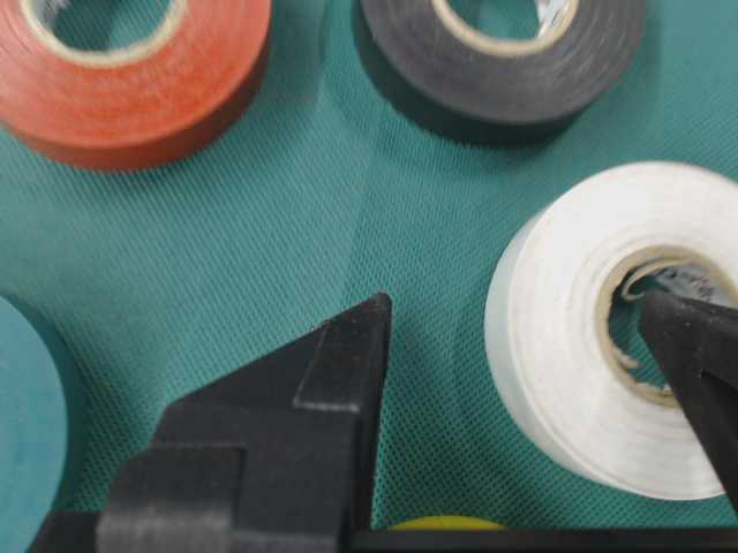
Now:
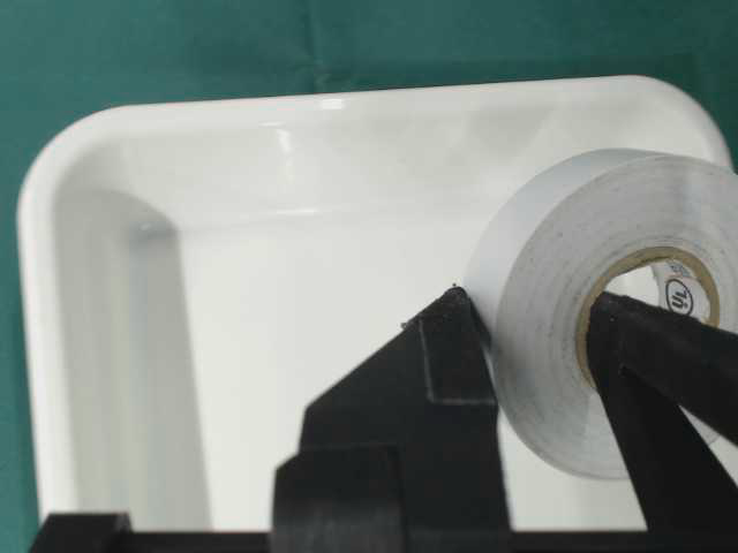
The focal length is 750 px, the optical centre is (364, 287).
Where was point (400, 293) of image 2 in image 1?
out of view
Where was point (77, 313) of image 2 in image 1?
out of view
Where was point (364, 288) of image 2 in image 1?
out of view
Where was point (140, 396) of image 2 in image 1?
out of view
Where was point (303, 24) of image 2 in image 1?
out of view
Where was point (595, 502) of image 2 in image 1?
out of view
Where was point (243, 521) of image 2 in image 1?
out of view
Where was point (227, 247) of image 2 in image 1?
out of view
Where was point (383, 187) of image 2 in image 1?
out of view
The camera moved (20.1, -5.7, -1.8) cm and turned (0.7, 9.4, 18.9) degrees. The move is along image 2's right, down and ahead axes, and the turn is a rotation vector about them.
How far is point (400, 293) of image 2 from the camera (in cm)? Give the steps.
Match in image 1: out of view, so can't triangulate
Depth by eye ~ 26.1 cm
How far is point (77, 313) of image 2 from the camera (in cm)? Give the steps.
Match in image 1: out of view, so can't triangulate
Depth by eye ~ 20.5 cm
